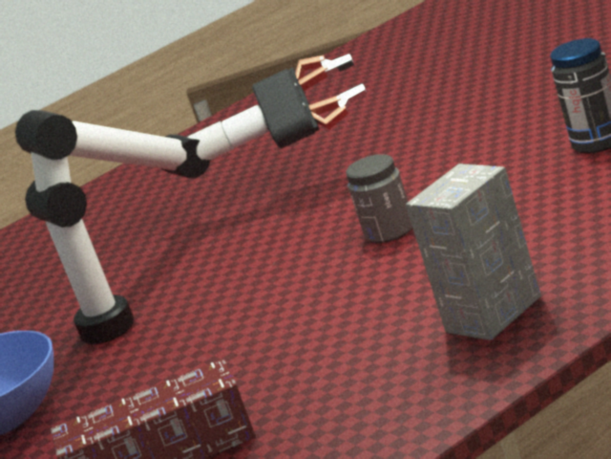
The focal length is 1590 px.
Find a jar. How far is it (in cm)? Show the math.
Position in the image: (379, 198)
Opposite edges: (366, 157), (393, 240)
Size in the image = sqrt((393 - 366)^2 + (240 - 157)^2) = 87 px
Physical size ≈ 11.4 cm
Distance from the camera = focal length * physical size / size in the image = 1590 * 11.4 / 87 = 208.3 cm
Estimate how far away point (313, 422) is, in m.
1.713
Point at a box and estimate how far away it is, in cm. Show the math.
Position in the image: (474, 251)
Opposite edges: (450, 170), (500, 331)
Size in the image = sqrt((500 - 450)^2 + (331 - 170)^2) = 169 px
Physical size ≈ 18.6 cm
Distance from the camera = focal length * physical size / size in the image = 1590 * 18.6 / 169 = 175.0 cm
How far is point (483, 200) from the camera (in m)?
1.724
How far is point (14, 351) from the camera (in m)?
2.003
